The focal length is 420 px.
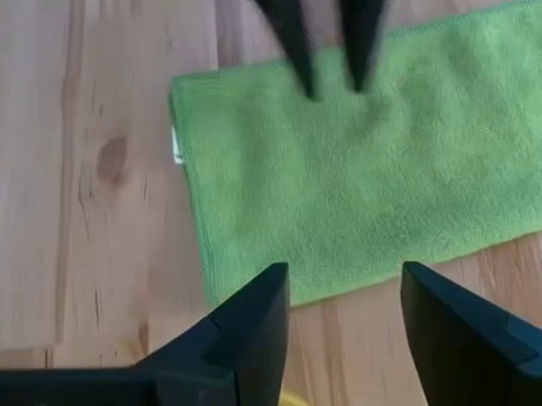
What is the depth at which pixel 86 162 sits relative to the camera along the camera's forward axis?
0.259 meters

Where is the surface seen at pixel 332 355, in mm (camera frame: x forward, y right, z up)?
(208, 31, -76)

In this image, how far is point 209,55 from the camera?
27.7 centimetres

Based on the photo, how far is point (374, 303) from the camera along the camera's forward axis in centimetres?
21.4

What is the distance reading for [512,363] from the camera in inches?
2.19

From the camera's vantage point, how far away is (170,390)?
38 millimetres

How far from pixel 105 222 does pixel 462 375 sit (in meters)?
0.216

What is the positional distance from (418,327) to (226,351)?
4.7cm

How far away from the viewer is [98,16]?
29.7 cm

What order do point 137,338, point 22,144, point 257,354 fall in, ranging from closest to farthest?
point 257,354, point 137,338, point 22,144

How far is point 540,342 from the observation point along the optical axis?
0.199 ft

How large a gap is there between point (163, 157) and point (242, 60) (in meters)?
0.080

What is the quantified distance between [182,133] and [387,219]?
130 millimetres

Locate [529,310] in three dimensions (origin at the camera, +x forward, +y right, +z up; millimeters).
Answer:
(204, 132, -55)

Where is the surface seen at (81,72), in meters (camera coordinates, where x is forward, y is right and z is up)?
(0.282, -0.120, 0.083)

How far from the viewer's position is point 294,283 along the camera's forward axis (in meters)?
0.222

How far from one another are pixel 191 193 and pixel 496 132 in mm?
181

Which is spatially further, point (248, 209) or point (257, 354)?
point (248, 209)

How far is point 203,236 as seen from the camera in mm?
235

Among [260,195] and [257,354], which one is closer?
[257,354]

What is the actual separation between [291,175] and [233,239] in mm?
49

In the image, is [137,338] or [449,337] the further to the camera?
[137,338]

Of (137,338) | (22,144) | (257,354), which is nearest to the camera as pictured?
(257,354)
